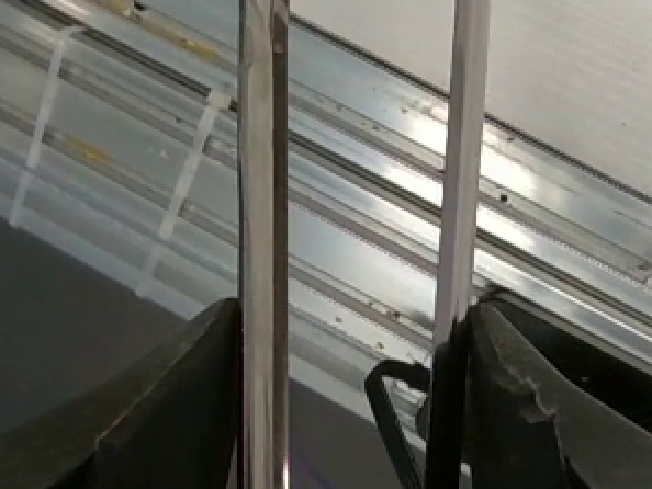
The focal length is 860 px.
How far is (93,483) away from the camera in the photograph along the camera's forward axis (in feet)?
0.252

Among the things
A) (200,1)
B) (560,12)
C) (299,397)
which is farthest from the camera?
(299,397)

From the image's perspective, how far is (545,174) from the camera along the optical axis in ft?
1.025

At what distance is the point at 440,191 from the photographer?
32.7 cm

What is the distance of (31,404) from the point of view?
0.416 metres

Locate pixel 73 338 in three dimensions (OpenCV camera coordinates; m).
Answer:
(-0.113, 0.042, 0.398)

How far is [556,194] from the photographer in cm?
31.3

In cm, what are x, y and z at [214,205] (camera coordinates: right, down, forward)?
(-4.5, -1.6, 35.8)

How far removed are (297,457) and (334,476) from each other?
1.8 cm

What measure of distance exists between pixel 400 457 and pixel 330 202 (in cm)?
10.6

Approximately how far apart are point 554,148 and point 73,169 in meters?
0.202

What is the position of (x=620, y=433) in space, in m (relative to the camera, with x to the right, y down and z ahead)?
(0.031, 0.020, 0.088)

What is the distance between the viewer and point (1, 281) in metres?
0.402

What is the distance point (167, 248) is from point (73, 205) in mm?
47

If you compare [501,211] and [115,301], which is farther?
[115,301]

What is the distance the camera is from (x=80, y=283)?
1.276 feet

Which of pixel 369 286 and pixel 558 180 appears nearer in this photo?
pixel 558 180

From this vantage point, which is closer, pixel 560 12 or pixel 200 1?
pixel 560 12

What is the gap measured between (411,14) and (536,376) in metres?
0.224

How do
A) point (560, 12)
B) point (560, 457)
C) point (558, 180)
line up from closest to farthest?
1. point (560, 457)
2. point (560, 12)
3. point (558, 180)

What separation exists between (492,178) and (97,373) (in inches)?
7.96

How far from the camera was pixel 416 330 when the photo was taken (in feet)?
1.137

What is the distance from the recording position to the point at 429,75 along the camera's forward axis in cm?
31.1
